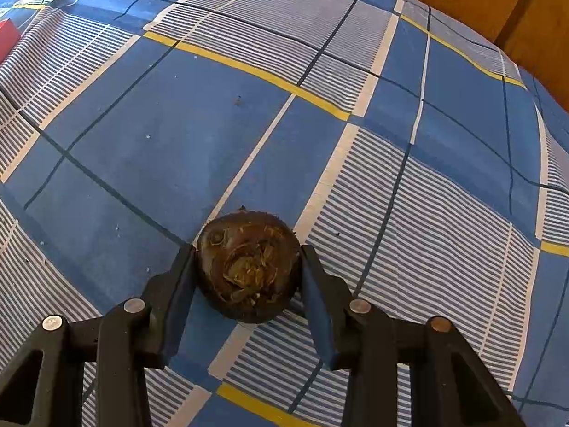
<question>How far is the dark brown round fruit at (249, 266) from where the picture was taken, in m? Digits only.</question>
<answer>0.101</answer>
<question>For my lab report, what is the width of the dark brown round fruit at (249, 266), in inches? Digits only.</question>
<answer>1.5</answer>
